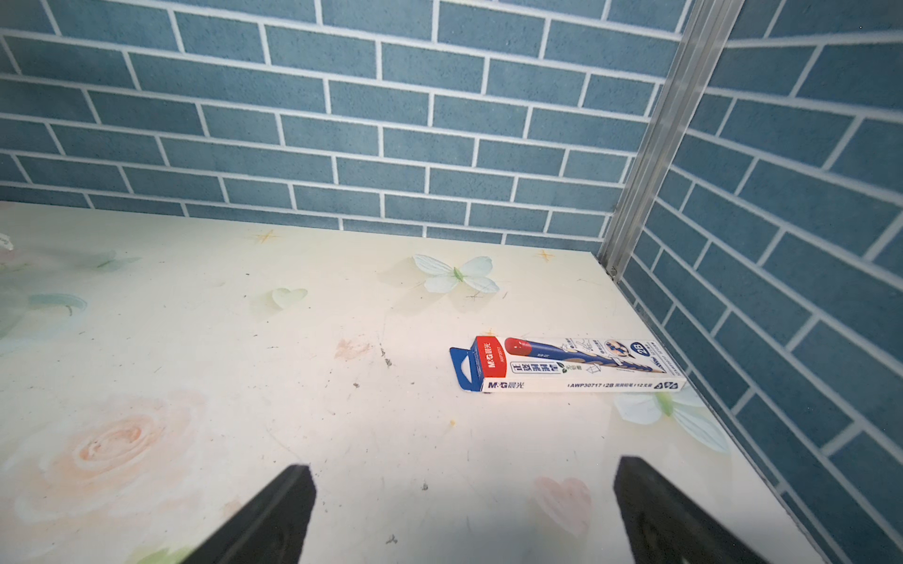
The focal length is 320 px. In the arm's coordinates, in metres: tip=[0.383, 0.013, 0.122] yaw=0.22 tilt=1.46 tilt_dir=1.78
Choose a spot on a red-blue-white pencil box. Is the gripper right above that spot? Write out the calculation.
Red-blue-white pencil box: pixel (567, 363)
Spot straight below the gripper: below the picture
Error right in the picture ≈ 0.106 m
Error up in the picture ≈ 0.152 m
Picture right, in the arm's axes = (cos(yaw), sin(yaw)) = (cos(0.22), sin(0.22)) = (0.976, 0.218)
Picture up, in the arm's axes = (-sin(yaw), cos(yaw)) = (-0.218, 0.976)
Move = error right × picture right + error up × picture up = 0.106 × (0.976, 0.218) + 0.152 × (-0.218, 0.976) = (0.070, 0.171) m
New position = tip + move = (0.383, 0.013) + (0.070, 0.171) = (0.453, 0.184) m
Length of the move = √(0.070² + 0.171²) = 0.185 m
Lined up (within 0.02 m)? 0.185 ≥ 0.02, so no
